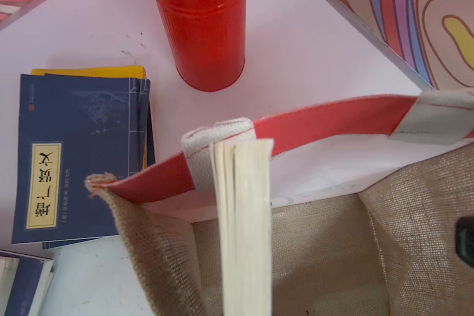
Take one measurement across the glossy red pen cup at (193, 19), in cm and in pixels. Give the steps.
True size ≈ 9.4 cm
Edges: (161, 19), (245, 19)
Apparent size = 245 − 161 = 84 px
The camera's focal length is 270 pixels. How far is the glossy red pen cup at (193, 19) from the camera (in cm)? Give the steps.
Depth = focal length × true size ÷ apparent size = 270 × 9.4 ÷ 84 = 30.2 cm
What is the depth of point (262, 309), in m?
0.065
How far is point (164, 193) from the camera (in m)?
0.146
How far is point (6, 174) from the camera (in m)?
0.359
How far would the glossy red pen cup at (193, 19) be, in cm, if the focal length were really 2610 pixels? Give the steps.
Depth = focal length × true size ÷ apparent size = 2610 × 9.4 ÷ 84 = 292.1 cm
